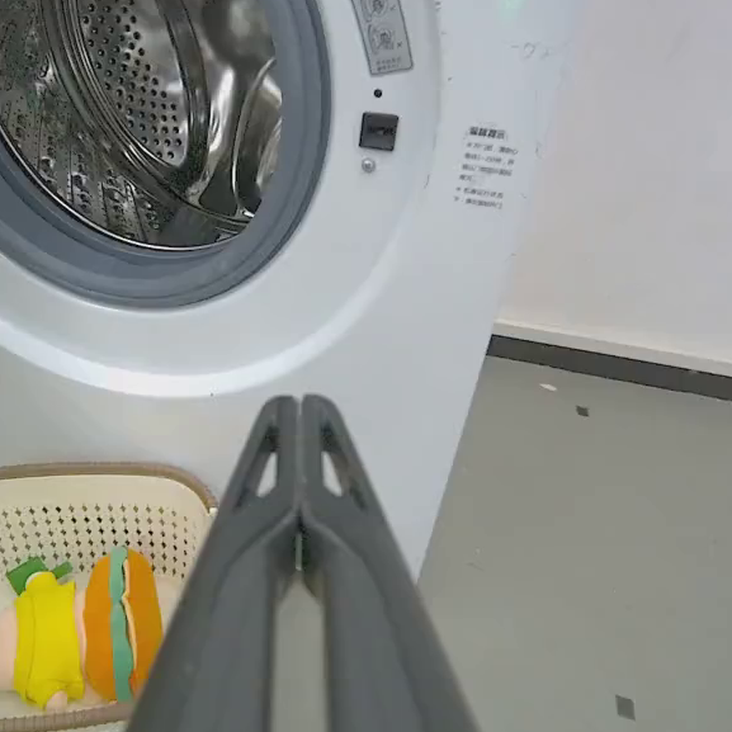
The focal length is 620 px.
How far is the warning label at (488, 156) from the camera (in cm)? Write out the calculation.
Real span ≈ 4.5 cm
Opposite edges: (479, 206), (494, 128)
Span in the image = √((494 − 479)² + (206 − 128)²) = 79 px
Depth = focal length × real span ÷ span in the image = 620 × 4.5 ÷ 79 = 35.3 cm
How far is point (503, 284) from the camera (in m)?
0.407
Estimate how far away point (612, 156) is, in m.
0.801
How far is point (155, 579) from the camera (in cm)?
64.8
